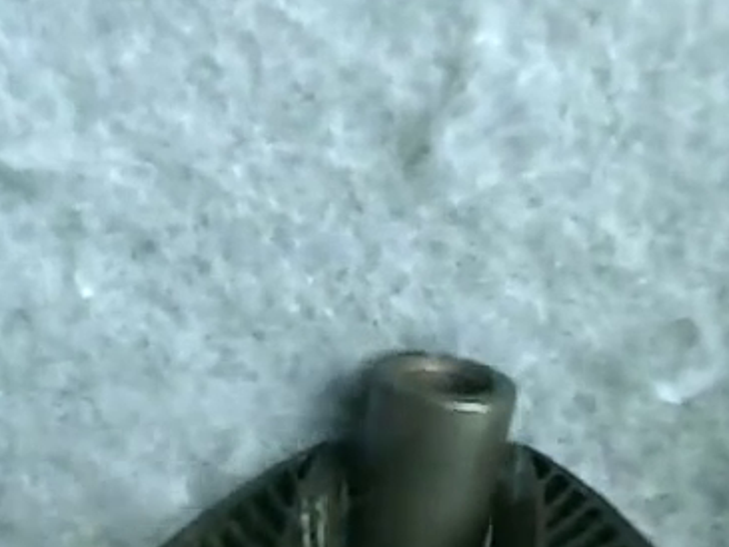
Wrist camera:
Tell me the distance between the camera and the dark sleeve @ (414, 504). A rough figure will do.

4 in or so.

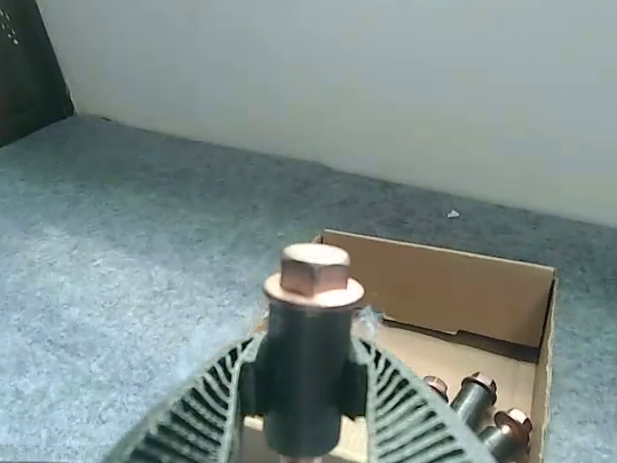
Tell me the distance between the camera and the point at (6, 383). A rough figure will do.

14 in or so.

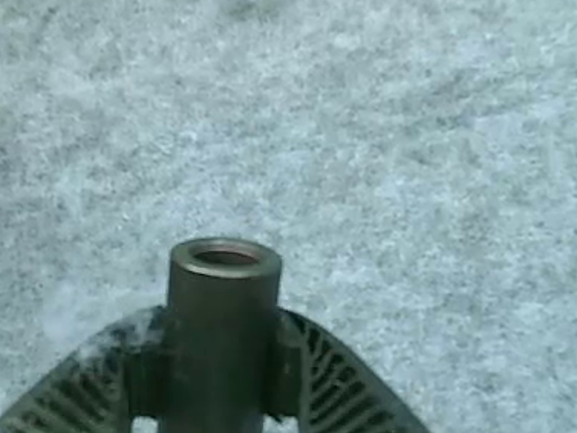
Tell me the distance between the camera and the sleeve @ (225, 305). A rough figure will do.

4 in or so.

